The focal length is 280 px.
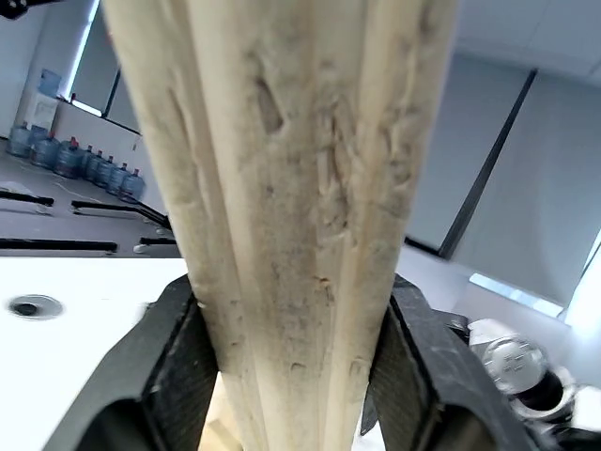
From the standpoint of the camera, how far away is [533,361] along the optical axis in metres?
0.307

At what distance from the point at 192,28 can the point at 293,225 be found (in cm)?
3.3

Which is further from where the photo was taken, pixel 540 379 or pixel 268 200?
pixel 540 379

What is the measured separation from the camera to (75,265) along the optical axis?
457 mm

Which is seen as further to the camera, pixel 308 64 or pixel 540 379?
pixel 540 379

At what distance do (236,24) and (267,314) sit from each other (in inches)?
2.08

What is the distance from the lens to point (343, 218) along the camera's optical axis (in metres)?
0.054

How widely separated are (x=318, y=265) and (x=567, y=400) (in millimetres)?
449

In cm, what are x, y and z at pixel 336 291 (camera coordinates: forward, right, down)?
(6.1, 0.8, 1.0)

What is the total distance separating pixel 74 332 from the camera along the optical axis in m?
0.330

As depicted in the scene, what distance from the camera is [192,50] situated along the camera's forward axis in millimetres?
42

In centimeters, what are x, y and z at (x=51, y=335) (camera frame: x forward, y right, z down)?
(30.9, -27.2, 9.7)

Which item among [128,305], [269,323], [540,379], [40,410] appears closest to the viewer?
[269,323]

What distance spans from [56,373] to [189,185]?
1.094 ft

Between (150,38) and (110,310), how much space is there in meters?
0.442

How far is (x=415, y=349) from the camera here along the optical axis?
2.24 inches

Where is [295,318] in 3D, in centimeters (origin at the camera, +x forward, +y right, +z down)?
(6.5, -0.1, 1.7)

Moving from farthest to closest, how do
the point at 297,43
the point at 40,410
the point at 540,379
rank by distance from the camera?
the point at 540,379, the point at 40,410, the point at 297,43

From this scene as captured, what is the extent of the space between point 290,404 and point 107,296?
1.432ft

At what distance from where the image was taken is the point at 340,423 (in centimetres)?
8.7

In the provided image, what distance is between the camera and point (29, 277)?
1.250 ft

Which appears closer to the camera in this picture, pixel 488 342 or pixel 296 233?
pixel 296 233

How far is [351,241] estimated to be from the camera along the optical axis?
55mm
